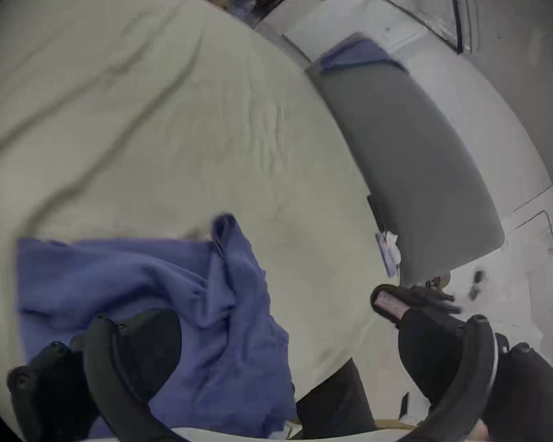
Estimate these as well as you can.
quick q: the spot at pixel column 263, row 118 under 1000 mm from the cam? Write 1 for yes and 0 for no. 1
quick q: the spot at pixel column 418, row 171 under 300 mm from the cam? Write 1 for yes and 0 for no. 0
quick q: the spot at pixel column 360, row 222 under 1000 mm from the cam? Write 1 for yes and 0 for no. 1
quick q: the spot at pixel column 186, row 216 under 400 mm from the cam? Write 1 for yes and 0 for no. 1
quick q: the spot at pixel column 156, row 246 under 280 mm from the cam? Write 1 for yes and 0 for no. 1
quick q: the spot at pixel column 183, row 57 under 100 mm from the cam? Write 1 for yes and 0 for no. 0
